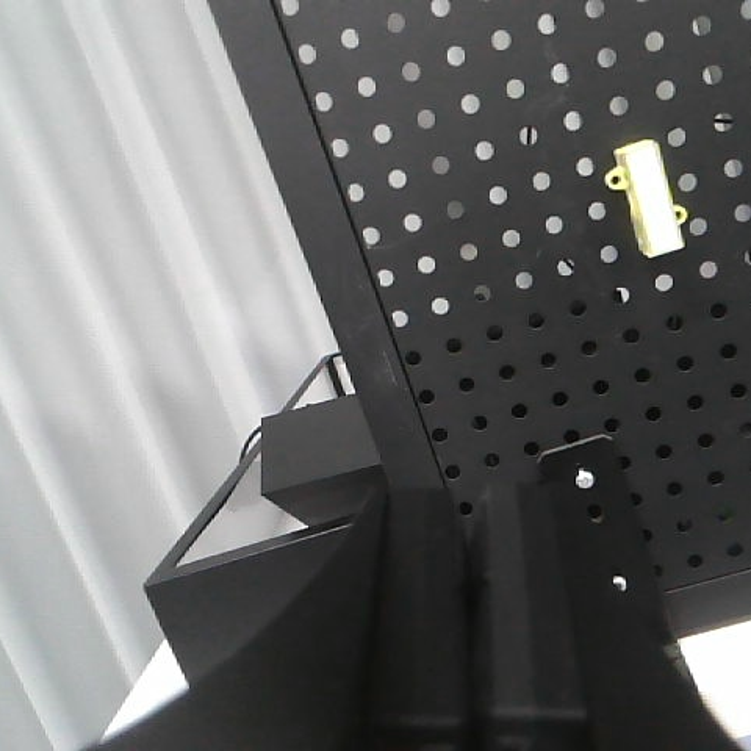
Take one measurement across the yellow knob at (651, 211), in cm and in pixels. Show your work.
Physical size ≈ 3.8 cm
Opposite edges: (624, 144), (668, 252)
Size in pixels = √((668 − 624)² + (252 − 144)²) = 117 px
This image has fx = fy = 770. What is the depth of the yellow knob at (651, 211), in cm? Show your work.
Depth = focal length × physical size ÷ size in pixels = 770 × 3.8 ÷ 117 = 25.0 cm
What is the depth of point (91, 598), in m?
1.085
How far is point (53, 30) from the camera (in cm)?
95.0
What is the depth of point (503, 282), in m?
0.277
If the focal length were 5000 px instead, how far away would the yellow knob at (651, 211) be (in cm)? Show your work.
Depth = focal length × physical size ÷ size in pixels = 5000 × 3.8 ÷ 117 = 162.4 cm
